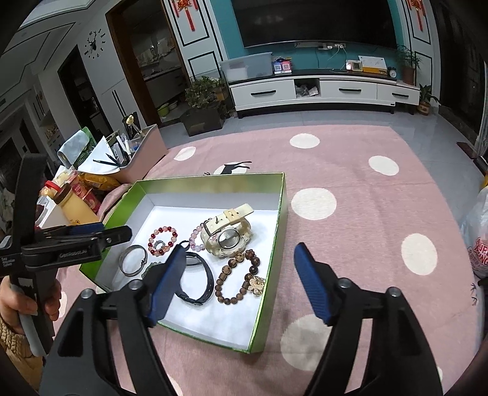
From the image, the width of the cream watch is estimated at 0.063 meters.
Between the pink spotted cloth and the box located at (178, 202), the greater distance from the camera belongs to the box.
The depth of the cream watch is 0.247 meters.
